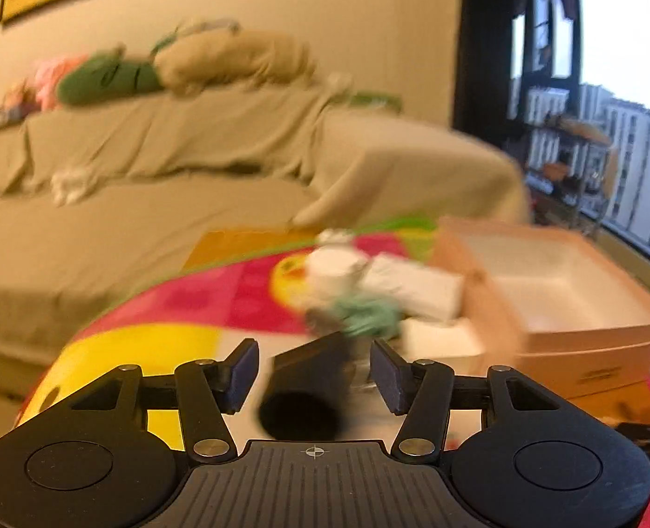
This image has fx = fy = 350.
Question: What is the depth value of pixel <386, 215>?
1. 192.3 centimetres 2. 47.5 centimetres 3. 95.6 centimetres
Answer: 2

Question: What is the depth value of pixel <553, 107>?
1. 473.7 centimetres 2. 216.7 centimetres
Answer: 2

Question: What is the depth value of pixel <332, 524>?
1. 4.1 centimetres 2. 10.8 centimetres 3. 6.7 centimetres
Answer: 1

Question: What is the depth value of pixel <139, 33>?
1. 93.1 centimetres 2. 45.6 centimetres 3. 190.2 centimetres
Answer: 1

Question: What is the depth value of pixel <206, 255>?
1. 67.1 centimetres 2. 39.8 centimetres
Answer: 2

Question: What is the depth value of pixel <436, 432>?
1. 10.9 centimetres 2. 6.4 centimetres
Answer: 2

